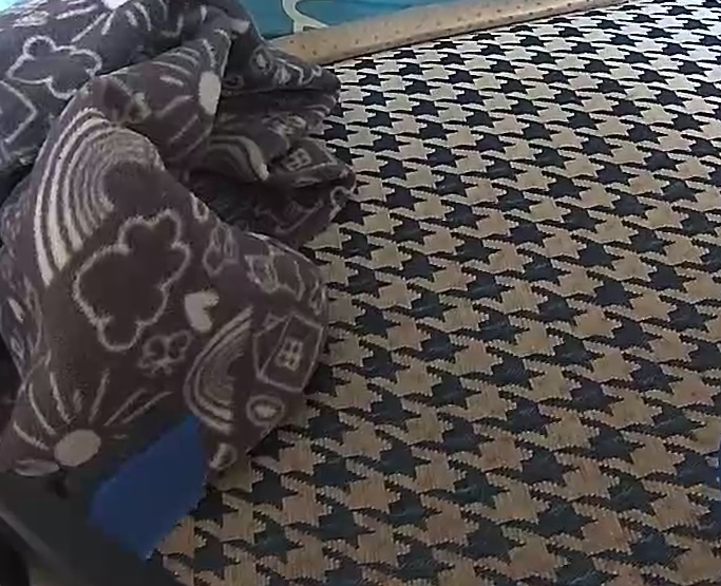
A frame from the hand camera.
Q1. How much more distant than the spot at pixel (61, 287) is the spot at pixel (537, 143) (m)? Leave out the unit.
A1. 0.144

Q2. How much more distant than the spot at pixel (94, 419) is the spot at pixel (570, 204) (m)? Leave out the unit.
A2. 0.101

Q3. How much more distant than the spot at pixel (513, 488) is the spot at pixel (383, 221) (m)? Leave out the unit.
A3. 0.104

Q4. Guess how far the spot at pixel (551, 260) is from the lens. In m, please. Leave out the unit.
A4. 0.327

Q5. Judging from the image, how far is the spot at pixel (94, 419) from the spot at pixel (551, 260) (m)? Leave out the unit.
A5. 0.195

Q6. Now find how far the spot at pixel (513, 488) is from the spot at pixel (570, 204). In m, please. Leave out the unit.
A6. 0.143

